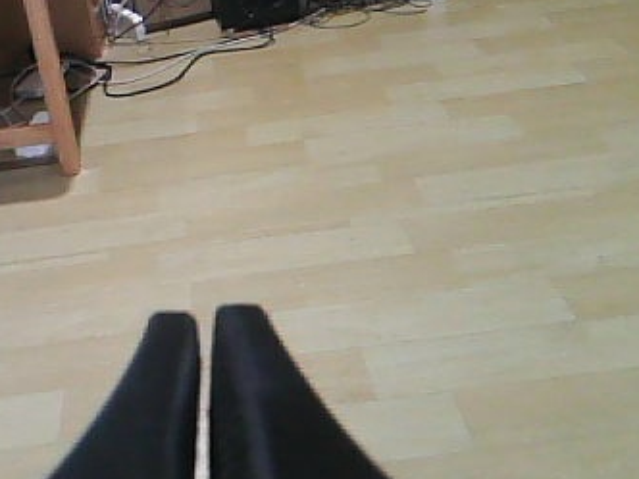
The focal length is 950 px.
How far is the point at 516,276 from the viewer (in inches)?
68.08

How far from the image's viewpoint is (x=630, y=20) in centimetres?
272.0

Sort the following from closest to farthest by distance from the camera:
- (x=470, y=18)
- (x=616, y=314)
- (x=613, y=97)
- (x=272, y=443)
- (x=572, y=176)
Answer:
(x=272, y=443) < (x=616, y=314) < (x=572, y=176) < (x=613, y=97) < (x=470, y=18)

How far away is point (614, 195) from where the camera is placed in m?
1.94

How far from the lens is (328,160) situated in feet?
7.02

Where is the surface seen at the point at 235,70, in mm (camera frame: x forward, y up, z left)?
(2647, 475, 232)

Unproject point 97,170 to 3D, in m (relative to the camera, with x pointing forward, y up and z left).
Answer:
(2.189, 0.158, 0.518)

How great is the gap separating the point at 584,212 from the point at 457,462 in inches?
27.77

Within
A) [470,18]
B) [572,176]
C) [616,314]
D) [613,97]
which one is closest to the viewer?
[616,314]

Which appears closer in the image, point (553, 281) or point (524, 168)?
point (553, 281)

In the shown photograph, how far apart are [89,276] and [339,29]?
1.36 m

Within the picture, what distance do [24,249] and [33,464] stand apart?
61.9 centimetres

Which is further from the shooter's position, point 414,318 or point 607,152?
point 607,152

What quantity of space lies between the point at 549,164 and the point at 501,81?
44.4 centimetres

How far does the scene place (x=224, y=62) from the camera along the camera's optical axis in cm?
271.4

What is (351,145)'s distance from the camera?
2198mm

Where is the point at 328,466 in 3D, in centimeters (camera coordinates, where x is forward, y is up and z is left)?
(8.4, -1.9, -0.1)

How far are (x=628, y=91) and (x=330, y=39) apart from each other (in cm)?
86.1

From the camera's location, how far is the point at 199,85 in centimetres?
258.7

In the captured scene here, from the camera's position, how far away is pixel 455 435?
1413 mm

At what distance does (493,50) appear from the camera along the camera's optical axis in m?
2.62

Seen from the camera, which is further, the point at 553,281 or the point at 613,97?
the point at 613,97

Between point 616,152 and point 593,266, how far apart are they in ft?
1.43
